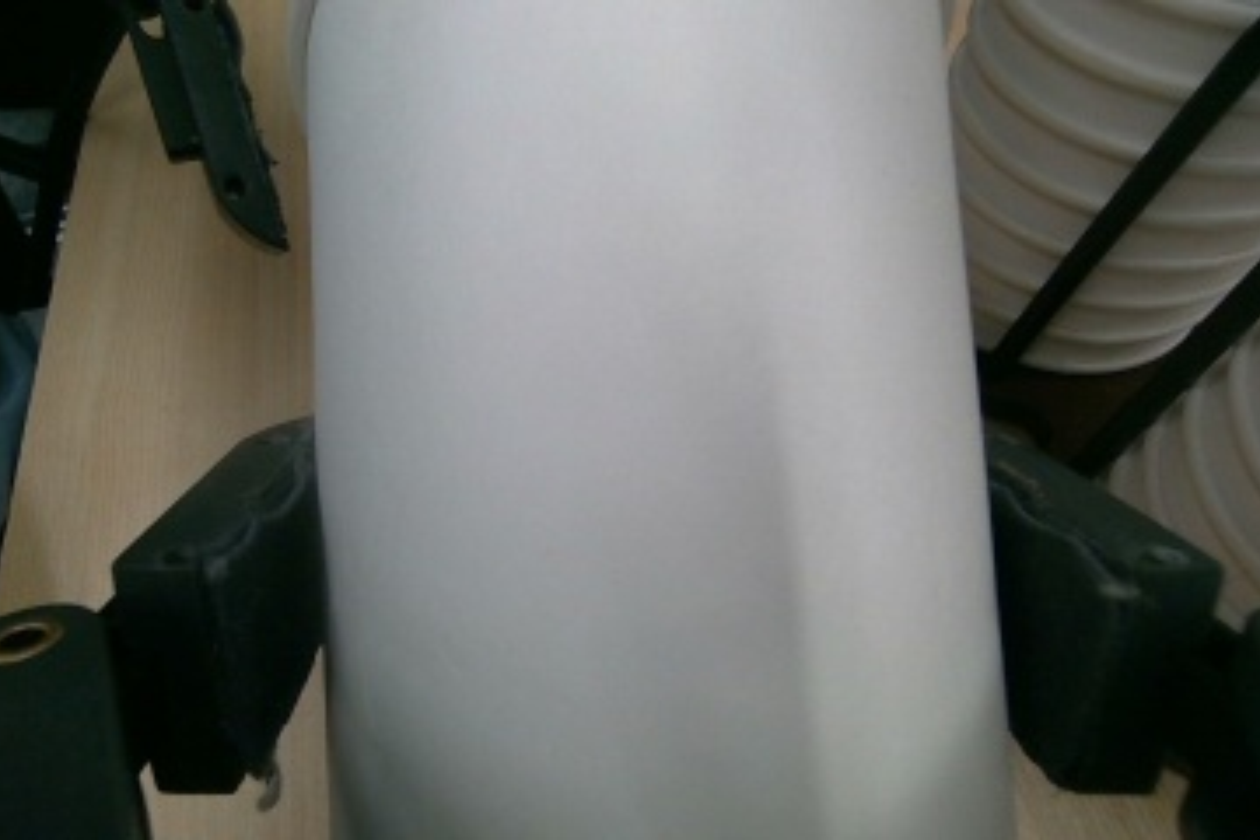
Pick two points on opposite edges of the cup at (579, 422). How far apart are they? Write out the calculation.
Actual span ≈ 6.4 cm
Edges: (320, 431), (977, 409)
Span in the image = √((977 - 320)² + (431 - 409)²) = 657 px
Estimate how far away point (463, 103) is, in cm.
6.4
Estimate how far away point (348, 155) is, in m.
0.072
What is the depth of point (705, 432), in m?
0.061
